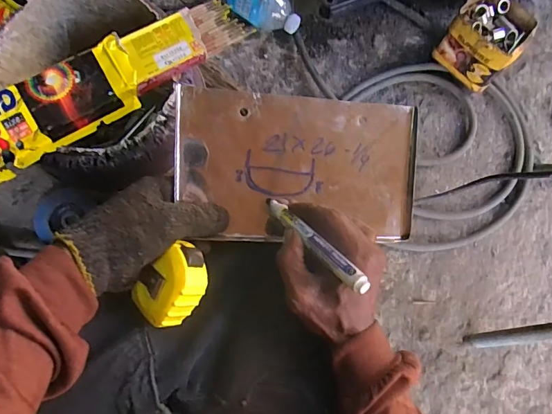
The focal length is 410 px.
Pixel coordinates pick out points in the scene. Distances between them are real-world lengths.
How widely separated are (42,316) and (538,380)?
0.700 meters

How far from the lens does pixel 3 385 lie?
0.862 ft

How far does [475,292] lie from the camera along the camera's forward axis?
2.165ft

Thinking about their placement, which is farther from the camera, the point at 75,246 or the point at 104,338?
the point at 104,338

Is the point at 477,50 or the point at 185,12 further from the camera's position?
the point at 477,50

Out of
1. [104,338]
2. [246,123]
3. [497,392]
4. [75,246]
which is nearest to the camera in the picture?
[75,246]

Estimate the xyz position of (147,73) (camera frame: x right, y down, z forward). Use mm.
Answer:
(-122, -128, 402)

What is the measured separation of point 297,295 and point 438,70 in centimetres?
57.7

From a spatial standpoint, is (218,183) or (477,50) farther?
(477,50)

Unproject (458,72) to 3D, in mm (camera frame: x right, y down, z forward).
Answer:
(311, -230, 691)

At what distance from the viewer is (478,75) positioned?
0.670m

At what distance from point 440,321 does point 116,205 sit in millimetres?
535

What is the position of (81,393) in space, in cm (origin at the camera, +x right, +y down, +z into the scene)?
(-15.0, 14.4, 32.9)

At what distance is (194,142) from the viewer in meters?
0.378

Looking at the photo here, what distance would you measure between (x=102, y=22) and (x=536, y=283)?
741mm

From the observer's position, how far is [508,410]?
0.628m

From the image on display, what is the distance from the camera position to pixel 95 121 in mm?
407

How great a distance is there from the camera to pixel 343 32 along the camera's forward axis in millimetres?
751

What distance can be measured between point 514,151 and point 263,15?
0.494 meters

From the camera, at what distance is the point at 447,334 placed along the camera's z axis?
65.0cm

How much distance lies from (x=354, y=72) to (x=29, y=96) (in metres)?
0.518

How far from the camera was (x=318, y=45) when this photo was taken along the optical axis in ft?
2.451

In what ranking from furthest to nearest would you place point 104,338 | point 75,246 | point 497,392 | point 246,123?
point 497,392, point 246,123, point 104,338, point 75,246
